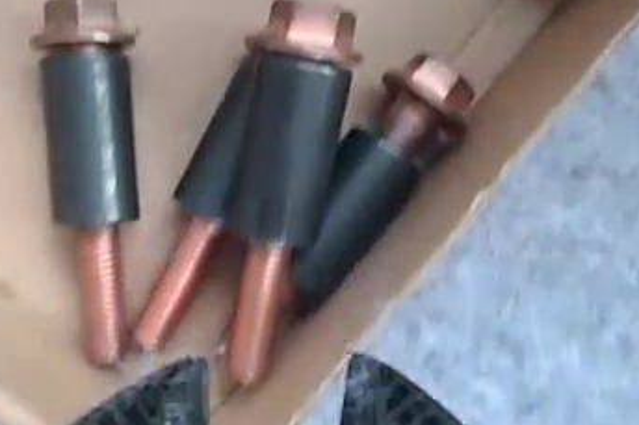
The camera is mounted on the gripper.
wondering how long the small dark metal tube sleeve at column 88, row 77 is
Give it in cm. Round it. 4 cm
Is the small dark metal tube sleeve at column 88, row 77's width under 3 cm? yes
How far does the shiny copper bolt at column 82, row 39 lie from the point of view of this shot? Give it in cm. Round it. 16 cm
